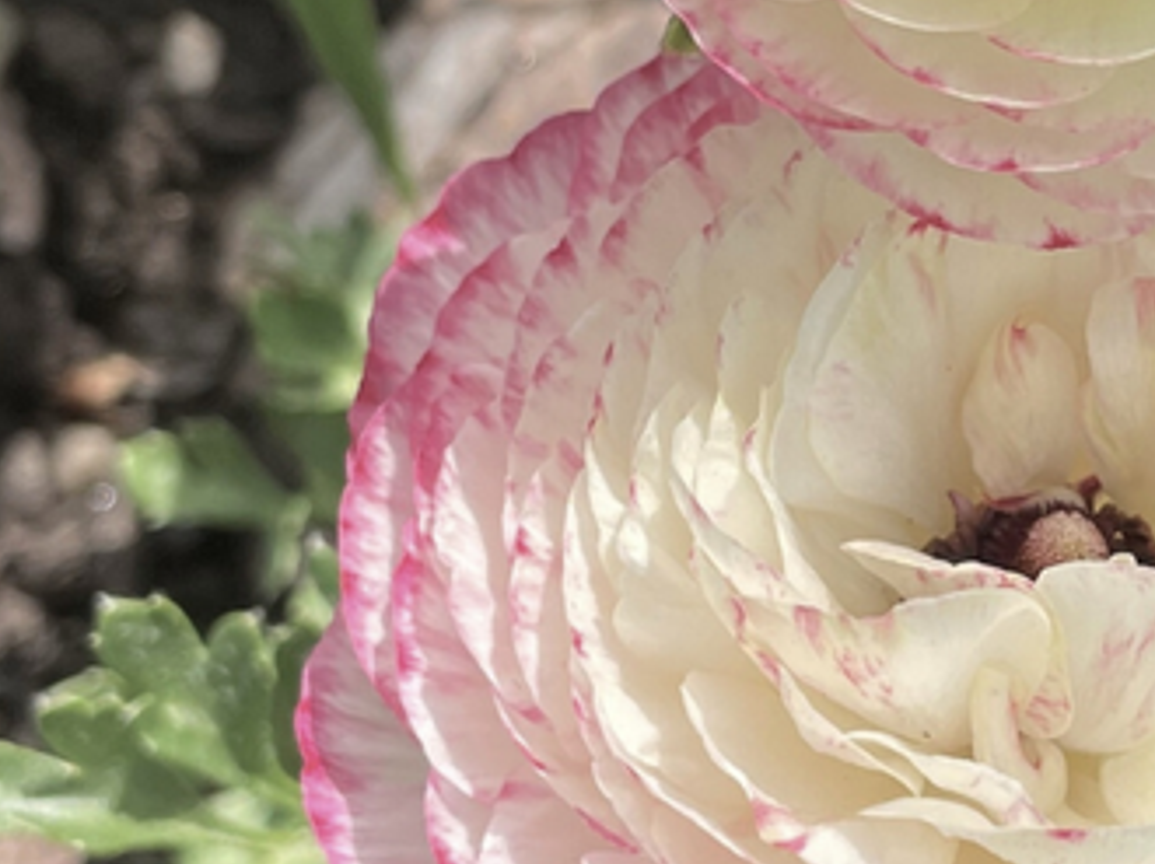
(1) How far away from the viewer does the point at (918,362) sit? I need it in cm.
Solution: 21.8 cm
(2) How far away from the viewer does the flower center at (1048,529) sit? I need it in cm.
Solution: 21.5 cm
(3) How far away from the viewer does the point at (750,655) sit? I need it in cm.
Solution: 20.2 cm
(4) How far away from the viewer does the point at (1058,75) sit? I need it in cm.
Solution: 18.8 cm
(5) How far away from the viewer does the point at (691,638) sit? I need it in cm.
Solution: 20.5 cm
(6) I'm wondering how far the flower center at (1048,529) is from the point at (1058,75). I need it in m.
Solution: 0.041 m
